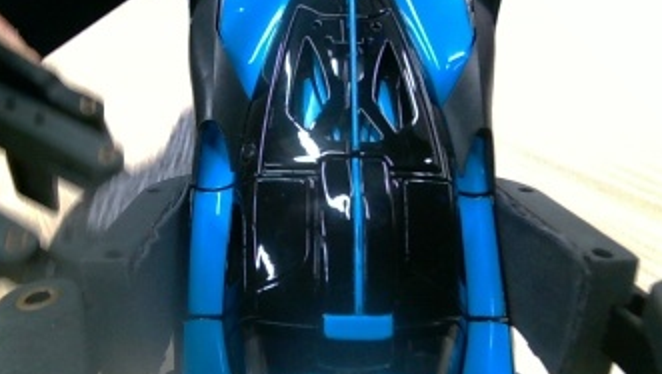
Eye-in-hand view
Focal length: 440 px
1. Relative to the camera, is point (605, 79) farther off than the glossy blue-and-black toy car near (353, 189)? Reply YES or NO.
YES.
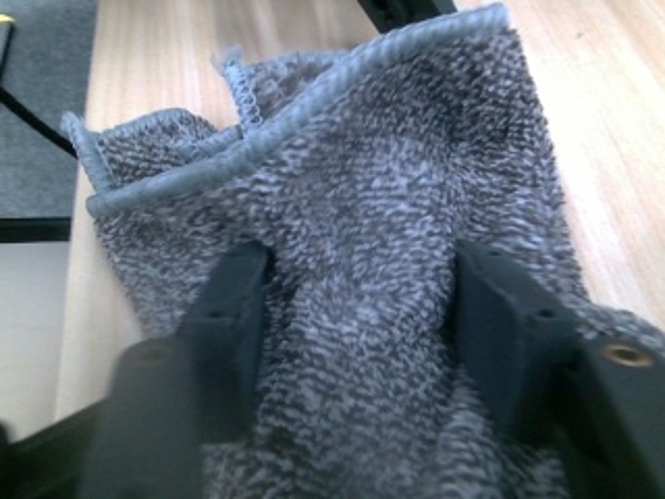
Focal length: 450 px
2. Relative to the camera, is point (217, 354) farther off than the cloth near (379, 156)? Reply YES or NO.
NO.
